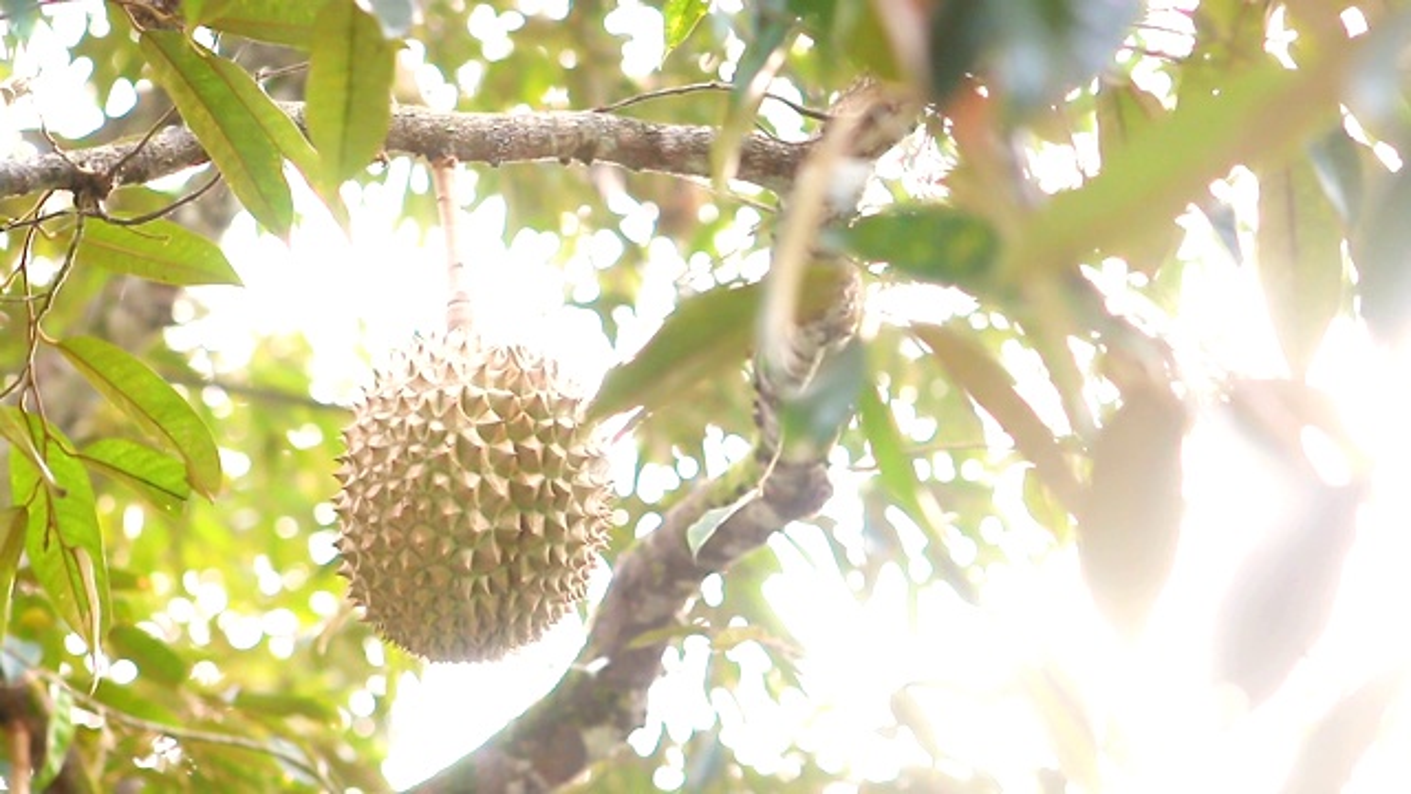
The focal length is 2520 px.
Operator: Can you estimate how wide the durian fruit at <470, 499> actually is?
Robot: About 0.6 feet.
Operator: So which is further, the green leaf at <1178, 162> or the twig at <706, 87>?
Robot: The twig.
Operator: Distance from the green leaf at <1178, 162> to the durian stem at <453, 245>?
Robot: About 3.2 feet.
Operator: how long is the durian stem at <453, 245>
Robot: About 0.4 feet.
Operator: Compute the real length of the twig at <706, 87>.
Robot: About 0.5 feet.
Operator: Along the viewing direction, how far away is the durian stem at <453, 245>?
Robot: About 6.0 feet.
